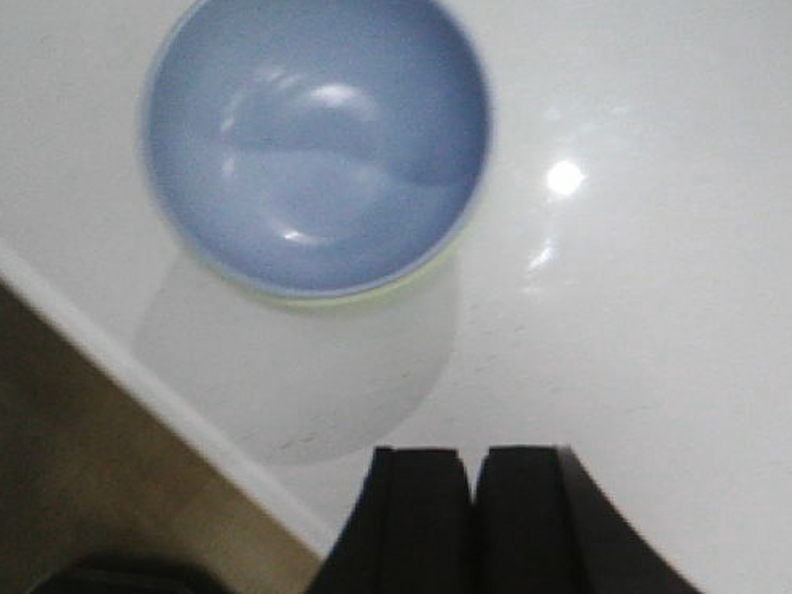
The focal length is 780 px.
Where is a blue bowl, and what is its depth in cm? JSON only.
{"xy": [316, 131], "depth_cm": 36.2}
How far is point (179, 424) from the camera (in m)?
0.333
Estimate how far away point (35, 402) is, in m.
1.040
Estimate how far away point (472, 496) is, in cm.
10.6
